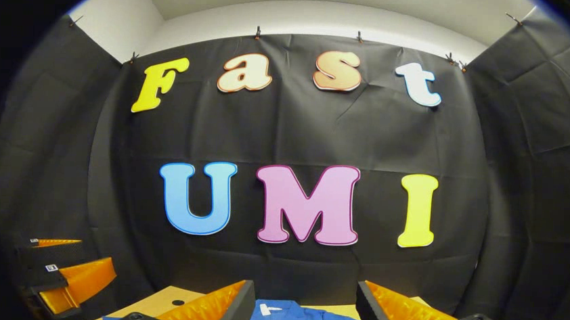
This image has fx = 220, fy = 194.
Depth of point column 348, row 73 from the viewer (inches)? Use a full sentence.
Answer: The z-distance from the camera to point column 348, row 73 is 34.2 inches.
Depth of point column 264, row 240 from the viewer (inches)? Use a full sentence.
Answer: The z-distance from the camera to point column 264, row 240 is 27.8 inches.
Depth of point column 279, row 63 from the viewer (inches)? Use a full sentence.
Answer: The z-distance from the camera to point column 279, row 63 is 34.8 inches.
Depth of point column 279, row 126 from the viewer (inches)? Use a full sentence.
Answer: The z-distance from the camera to point column 279, row 126 is 31.3 inches.
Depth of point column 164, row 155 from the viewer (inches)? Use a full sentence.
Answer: The z-distance from the camera to point column 164, row 155 is 31.5 inches.
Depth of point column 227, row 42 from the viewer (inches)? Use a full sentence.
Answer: The z-distance from the camera to point column 227, row 42 is 37.7 inches.
